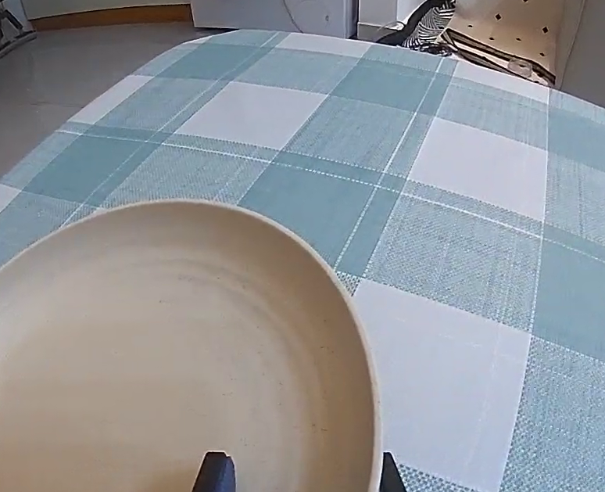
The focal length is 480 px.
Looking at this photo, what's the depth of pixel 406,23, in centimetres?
Roughly 146.8 cm from the viewpoint.

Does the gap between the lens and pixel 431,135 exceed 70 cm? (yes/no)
no

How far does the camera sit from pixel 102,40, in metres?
Pixel 102,40 sits about 1.826 m away.

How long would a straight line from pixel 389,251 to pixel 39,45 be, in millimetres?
My estimate is 2428 mm.

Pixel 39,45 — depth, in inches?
It's roughly 77.6 in from the lens.

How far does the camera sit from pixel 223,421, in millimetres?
Close to 147 mm.

